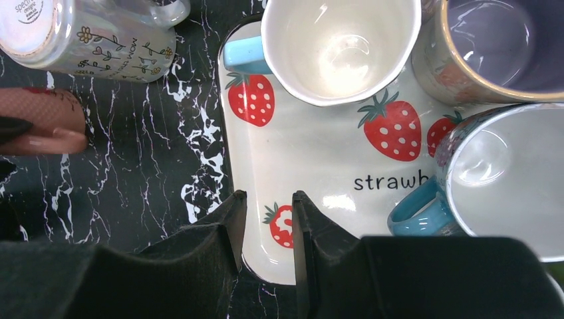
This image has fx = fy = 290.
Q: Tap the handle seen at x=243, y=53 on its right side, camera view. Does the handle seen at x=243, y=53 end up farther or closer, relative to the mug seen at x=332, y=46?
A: farther
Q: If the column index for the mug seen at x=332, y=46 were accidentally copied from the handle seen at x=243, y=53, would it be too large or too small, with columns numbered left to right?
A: too small
